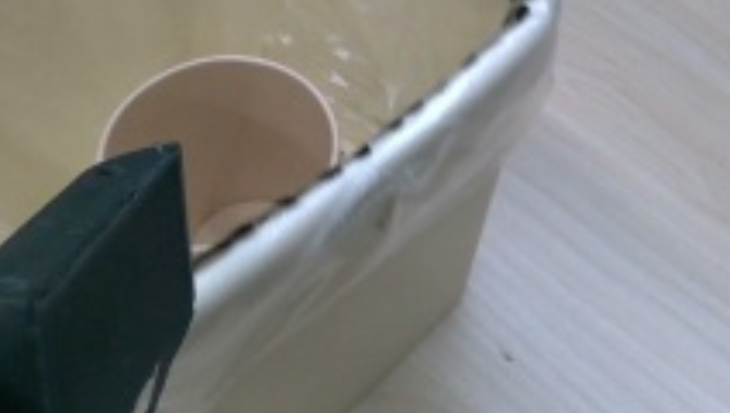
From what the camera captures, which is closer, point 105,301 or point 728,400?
point 105,301

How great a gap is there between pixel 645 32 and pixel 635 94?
0.05 m

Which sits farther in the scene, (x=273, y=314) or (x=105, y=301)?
(x=273, y=314)

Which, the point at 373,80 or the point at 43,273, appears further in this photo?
the point at 373,80

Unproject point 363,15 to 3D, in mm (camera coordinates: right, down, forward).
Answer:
(0, -69, 266)

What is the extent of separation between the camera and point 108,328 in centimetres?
7.6

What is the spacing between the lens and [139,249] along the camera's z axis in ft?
0.27

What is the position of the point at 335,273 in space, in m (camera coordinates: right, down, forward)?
(-0.006, 0.014, 0.168)

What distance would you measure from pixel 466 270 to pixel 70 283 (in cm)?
22.1

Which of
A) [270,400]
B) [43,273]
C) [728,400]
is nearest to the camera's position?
[43,273]

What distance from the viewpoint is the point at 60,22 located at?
0.26 metres

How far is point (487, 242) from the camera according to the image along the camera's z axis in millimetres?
315

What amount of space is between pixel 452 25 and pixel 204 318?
129 millimetres

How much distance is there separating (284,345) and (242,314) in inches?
1.76

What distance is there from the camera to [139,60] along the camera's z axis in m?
0.29

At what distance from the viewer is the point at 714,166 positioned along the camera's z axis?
0.34 m

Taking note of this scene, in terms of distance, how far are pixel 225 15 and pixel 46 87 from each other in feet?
0.23

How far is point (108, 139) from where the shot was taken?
0.24 meters

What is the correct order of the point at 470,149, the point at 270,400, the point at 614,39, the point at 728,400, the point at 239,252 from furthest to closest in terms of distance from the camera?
the point at 614,39
the point at 728,400
the point at 270,400
the point at 470,149
the point at 239,252

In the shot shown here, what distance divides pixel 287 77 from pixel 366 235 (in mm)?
100

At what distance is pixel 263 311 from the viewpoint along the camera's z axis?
0.15 metres

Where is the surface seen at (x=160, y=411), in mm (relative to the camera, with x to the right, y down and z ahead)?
(-42, 42, 161)

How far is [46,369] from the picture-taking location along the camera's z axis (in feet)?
0.22
